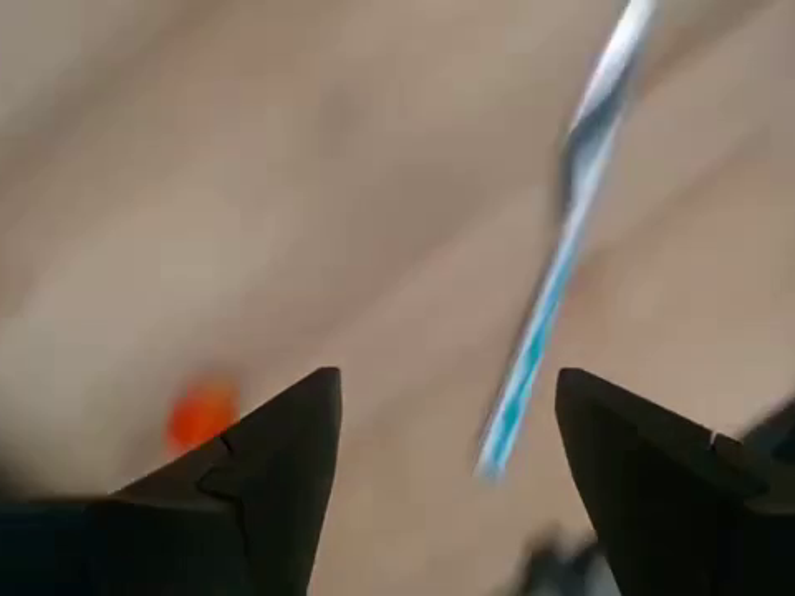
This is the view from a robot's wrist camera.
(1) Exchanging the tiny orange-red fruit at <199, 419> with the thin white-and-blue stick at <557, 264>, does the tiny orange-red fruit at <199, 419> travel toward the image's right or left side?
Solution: right
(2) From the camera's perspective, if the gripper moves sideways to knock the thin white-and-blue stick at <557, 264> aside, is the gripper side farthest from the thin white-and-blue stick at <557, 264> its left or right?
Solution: left
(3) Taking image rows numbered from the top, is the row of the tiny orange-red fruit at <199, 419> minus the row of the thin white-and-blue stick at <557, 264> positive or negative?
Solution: positive
